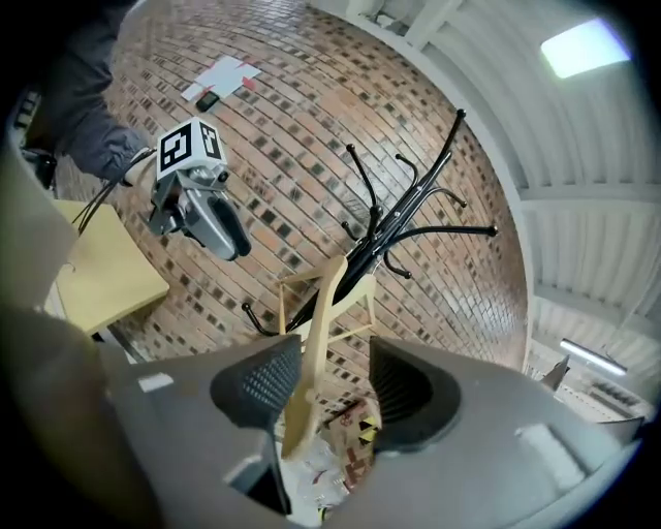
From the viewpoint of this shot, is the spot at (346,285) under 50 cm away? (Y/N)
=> Y
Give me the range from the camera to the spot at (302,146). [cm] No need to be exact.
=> 48
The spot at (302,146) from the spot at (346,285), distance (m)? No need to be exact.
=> 0.51
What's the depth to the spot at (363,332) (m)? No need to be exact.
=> 0.67
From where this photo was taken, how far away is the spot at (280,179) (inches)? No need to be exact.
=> 20
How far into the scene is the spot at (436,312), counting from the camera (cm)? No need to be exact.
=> 74
